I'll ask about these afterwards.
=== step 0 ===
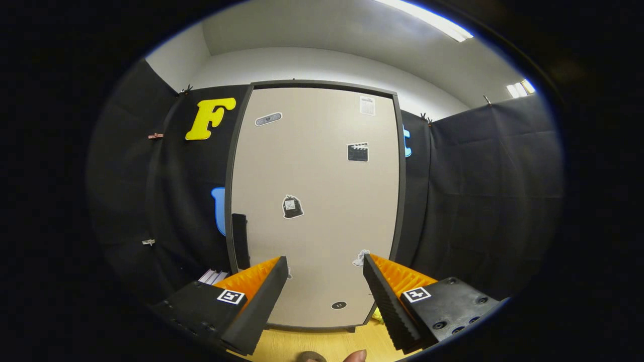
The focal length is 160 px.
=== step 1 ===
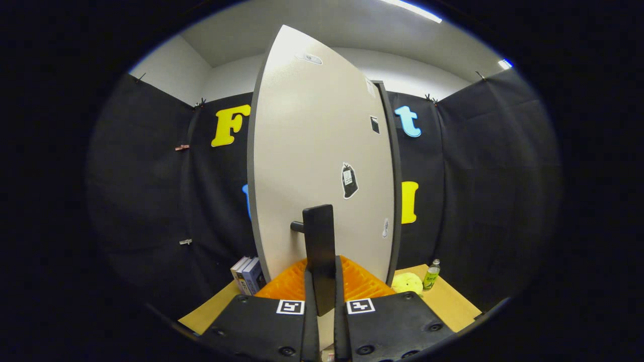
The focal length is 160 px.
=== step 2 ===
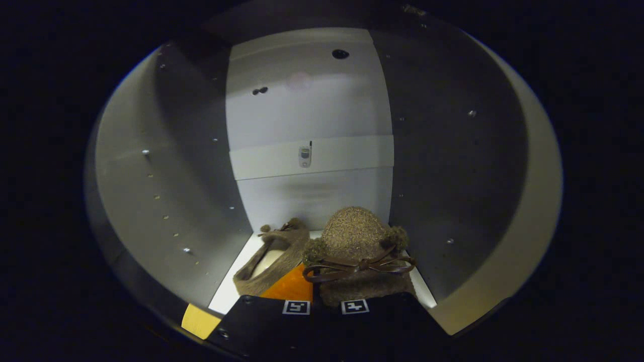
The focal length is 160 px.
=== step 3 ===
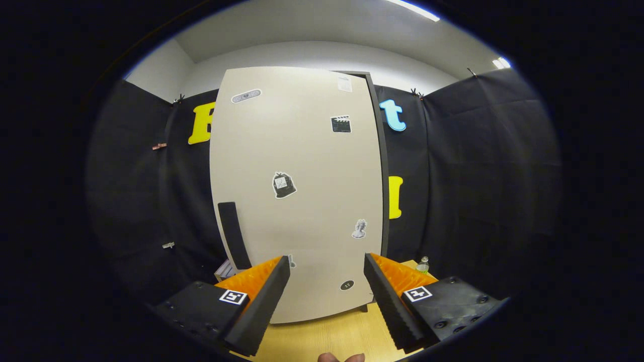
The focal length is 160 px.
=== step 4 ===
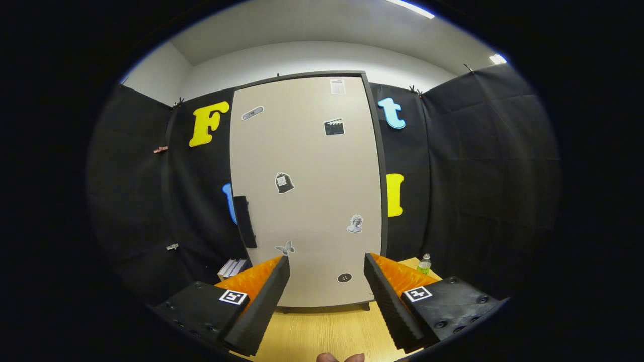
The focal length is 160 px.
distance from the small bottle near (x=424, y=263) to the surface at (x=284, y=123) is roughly 71.9 centimeters
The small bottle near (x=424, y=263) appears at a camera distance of 50.6 centimeters.
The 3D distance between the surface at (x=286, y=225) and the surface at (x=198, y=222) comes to 68.9 centimeters.
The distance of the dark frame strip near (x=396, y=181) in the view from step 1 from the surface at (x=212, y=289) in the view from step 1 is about 123.7 centimeters.
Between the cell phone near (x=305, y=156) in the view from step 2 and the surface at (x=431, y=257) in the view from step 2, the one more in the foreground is the surface at (x=431, y=257) in the view from step 2.
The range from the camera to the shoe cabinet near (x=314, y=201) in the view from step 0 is 31.3 centimeters.
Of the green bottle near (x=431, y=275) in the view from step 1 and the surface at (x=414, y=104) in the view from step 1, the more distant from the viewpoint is the surface at (x=414, y=104) in the view from step 1.
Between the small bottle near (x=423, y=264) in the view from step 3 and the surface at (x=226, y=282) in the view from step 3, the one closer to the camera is the surface at (x=226, y=282) in the view from step 3.
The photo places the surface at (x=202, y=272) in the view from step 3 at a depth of 63.7 centimeters.
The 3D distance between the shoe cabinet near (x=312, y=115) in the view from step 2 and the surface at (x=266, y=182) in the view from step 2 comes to 17.1 centimeters.
